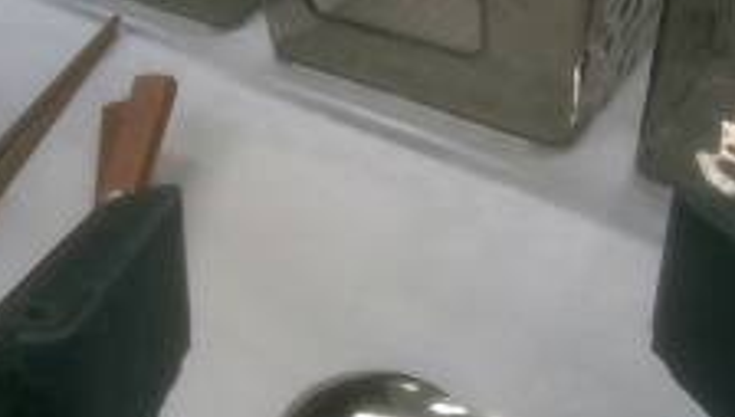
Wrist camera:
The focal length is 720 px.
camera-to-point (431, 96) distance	284 mm
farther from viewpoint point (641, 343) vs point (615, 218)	point (615, 218)
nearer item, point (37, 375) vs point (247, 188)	point (37, 375)
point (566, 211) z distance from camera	243 mm
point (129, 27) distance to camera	373 mm
